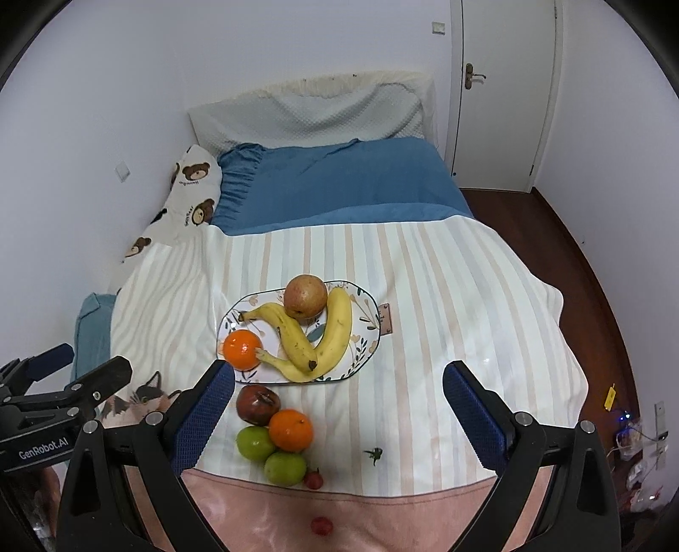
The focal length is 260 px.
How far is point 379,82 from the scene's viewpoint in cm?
112.9

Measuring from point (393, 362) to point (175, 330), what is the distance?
0.376 meters

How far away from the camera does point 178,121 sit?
1.146 m

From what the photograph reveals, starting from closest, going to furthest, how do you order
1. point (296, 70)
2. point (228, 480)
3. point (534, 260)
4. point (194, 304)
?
point (228, 480)
point (194, 304)
point (296, 70)
point (534, 260)

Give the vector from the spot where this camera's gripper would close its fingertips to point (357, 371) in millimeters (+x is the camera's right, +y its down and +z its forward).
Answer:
(23, 74, 205)

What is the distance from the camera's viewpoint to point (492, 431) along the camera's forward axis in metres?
0.062

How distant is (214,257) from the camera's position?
0.453 metres

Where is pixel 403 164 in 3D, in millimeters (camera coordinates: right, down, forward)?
(321, -608, 1171)

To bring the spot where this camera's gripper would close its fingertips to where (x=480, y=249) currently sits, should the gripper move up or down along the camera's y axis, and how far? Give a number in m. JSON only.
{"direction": "up", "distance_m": 0.100}

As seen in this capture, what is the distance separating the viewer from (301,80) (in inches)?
44.70

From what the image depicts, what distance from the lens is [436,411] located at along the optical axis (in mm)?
275

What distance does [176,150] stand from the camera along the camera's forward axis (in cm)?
118.3

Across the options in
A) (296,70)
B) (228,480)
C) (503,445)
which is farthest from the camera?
(296,70)

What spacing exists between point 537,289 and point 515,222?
161.3 cm

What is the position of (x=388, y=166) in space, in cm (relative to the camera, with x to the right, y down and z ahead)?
(24.0, -59.2, 117.1)

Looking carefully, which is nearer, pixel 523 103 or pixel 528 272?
pixel 528 272

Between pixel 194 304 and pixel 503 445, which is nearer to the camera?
pixel 503 445

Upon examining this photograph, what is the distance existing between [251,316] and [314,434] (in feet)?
0.700

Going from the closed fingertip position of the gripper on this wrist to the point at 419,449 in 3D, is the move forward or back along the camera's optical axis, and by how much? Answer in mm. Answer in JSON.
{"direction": "forward", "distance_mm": 125}

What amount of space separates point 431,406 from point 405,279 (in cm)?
19.6

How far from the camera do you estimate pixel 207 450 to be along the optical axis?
0.289 metres

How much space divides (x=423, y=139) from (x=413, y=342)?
144.9cm

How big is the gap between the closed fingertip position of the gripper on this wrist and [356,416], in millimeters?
214

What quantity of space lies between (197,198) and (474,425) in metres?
1.363

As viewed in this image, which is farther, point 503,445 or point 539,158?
point 539,158

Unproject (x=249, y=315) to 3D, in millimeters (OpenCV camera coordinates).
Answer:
(-147, 45, 413)

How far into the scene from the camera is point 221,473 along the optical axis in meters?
0.271
